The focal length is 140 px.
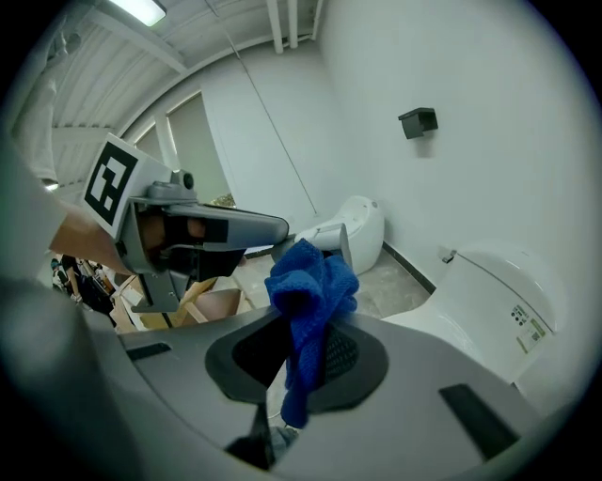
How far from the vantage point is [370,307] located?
2.886 feet

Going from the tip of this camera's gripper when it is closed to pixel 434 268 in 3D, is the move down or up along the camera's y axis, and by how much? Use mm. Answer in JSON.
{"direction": "down", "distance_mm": 135}

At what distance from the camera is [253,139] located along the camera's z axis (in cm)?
138.3

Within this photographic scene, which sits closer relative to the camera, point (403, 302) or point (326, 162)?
point (403, 302)

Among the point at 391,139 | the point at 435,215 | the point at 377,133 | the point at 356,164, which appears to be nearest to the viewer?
the point at 435,215

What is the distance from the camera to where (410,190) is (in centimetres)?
77.9

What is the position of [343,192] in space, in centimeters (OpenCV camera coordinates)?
(50.1, -57.6, 165.1)

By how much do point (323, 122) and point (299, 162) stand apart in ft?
1.731

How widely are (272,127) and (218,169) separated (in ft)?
2.815

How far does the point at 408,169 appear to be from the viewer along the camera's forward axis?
727 mm

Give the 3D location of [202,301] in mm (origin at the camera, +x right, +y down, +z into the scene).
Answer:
(-603, 374, 716)

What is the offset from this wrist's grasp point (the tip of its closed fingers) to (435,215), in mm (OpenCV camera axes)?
(759, -188, 525)

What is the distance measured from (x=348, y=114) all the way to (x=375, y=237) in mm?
1270

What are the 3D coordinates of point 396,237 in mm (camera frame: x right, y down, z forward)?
(831, -18, 1130)

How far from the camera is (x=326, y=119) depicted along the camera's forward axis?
1.297m

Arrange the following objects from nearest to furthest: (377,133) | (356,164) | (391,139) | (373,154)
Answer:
(391,139) → (377,133) → (373,154) → (356,164)

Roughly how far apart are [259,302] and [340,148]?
1856 mm

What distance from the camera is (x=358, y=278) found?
1144 mm

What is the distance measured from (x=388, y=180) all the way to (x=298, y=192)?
0.989m

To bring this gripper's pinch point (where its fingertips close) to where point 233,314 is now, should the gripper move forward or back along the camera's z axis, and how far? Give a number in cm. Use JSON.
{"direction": "forward", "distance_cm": 48.7}

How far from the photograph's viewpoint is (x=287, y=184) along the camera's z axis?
1.615m

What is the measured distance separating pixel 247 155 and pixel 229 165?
0.875 feet

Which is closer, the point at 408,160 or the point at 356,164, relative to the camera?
the point at 408,160

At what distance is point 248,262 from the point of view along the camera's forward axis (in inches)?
76.54

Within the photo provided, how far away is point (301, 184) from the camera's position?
1.619 metres

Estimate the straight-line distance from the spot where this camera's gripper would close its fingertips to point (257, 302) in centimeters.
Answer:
136.9

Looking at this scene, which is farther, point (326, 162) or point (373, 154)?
point (326, 162)
